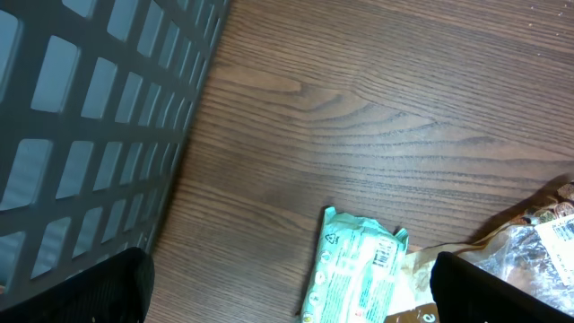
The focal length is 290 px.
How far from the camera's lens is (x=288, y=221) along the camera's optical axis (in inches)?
11.26

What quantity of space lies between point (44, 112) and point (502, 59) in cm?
33.9

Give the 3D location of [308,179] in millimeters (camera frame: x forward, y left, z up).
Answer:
(284, -20, -17)

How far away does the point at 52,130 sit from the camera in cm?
10.5

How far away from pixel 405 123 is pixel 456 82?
0.06 m

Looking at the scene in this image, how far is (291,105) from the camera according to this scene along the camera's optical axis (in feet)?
0.93

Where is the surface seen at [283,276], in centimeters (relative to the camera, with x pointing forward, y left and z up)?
(28.8, 0.4, -11.3)

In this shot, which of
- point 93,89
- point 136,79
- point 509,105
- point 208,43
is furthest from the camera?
point 509,105

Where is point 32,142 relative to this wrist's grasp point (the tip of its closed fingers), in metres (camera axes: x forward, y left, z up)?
(0.003, 0.086, 0.040)

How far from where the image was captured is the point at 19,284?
113 mm

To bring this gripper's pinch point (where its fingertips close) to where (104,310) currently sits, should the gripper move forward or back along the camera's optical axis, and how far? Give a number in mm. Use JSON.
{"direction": "back", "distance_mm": 19}

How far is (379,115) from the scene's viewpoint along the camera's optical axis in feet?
0.91

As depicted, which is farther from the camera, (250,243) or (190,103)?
(250,243)

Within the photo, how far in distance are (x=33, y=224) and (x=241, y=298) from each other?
0.22 m

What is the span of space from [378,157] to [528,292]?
164mm

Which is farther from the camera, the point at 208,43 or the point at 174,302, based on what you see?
the point at 174,302

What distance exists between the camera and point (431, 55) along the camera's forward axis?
27.3cm

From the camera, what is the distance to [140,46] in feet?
0.47

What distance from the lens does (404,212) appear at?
0.910ft

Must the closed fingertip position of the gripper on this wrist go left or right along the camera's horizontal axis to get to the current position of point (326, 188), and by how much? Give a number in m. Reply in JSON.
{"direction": "right", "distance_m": 0.039}

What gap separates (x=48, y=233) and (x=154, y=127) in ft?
0.28

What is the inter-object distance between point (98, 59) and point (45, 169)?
4.7 centimetres

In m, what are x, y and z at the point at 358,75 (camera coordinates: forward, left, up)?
(0.278, -0.067, 0.082)

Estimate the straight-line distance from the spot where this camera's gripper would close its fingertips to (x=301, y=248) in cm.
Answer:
19.7

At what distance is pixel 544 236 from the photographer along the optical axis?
0.23 meters

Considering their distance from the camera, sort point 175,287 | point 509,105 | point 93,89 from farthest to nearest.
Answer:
point 175,287 > point 509,105 > point 93,89

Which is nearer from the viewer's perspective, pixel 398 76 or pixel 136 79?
pixel 136 79
